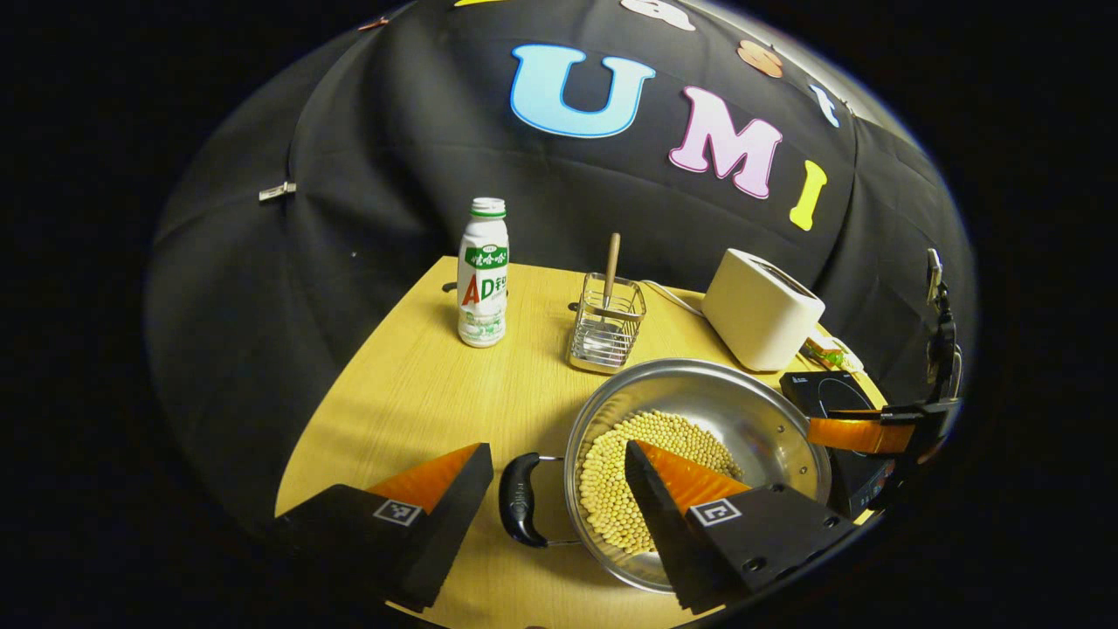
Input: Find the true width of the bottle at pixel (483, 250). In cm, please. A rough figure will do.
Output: 6 centimeters
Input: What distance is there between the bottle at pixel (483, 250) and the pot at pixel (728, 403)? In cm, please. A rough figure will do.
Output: 34 centimeters
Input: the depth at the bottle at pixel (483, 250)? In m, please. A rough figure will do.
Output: 0.28 meters
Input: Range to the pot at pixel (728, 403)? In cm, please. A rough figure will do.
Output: 27 centimeters
